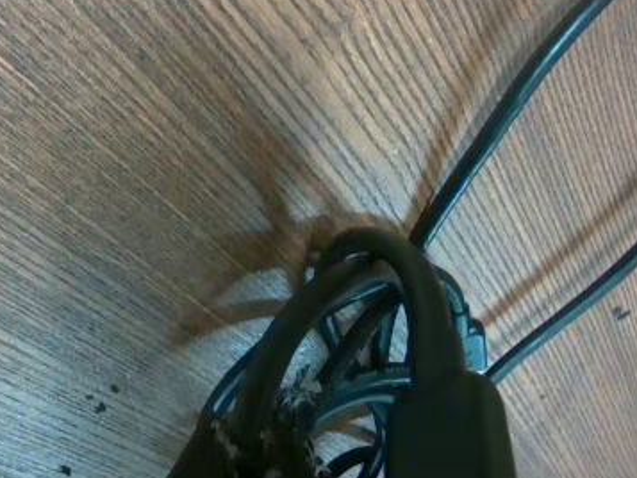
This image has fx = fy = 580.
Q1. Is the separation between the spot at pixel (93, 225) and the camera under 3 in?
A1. no

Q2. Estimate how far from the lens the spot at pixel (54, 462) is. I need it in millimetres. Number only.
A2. 155

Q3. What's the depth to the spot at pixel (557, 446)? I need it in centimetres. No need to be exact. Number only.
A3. 30

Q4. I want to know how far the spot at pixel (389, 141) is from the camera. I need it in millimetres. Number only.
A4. 153

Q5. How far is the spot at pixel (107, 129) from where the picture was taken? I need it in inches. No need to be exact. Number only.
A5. 5

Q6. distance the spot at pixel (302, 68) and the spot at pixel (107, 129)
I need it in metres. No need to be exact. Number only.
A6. 0.05

